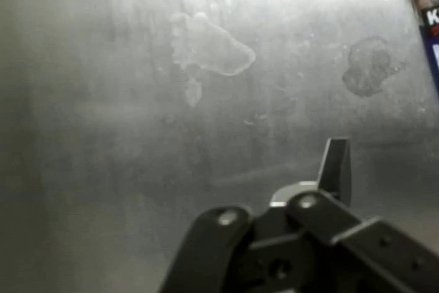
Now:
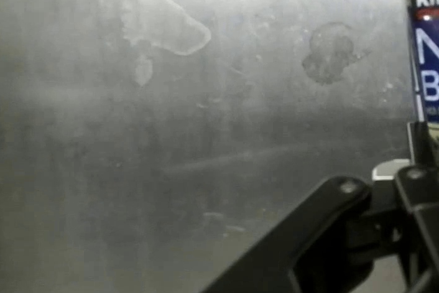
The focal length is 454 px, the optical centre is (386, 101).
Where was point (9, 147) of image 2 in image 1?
[73, 170]
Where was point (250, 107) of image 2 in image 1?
[295, 122]
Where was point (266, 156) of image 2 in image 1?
[311, 168]
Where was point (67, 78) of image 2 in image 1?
[124, 103]
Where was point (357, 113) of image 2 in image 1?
[396, 123]
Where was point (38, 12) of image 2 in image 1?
[96, 43]
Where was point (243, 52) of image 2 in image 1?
[286, 70]
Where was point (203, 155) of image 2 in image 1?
[251, 169]
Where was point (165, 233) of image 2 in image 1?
hidden
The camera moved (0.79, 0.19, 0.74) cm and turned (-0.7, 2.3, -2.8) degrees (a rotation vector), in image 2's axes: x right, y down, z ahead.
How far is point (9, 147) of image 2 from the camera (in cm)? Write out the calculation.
Match in image 1: (73, 170)
Lens distortion: small
Without the rotation = (73, 170) rotated by (0.7, -2.3, 2.8) degrees = (43, 150)
Shift in x = 43 - 9 = 34 px
Pixels from centre = 43 - 386 = -343 px
Depth = (focal length × move right - pixels from centre × move ahead) / shift = (454 × 0.79 - (-343) × 0.74) / 34 = (358.66 - (-253.82)) / 34 = 612.48 / 34 = 18.0 cm
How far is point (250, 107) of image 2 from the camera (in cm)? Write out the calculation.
Match in image 1: (295, 122)
Lens distortion: small
Without the rotation = (295, 122) rotated by (0.7, -2.3, 2.8) degrees = (275, 112)
Shift in x = 275 - 250 = 25 px
Pixels from centre = 275 - 386 = -111 px
Depth = (focal length × move right - pixels from centre × move ahead) / shift = (454 × 0.79 - (-111) × 0.74) / 25 = (358.66 - (-82.14)) / 25 = 440.8 / 25 = 17.6 cm
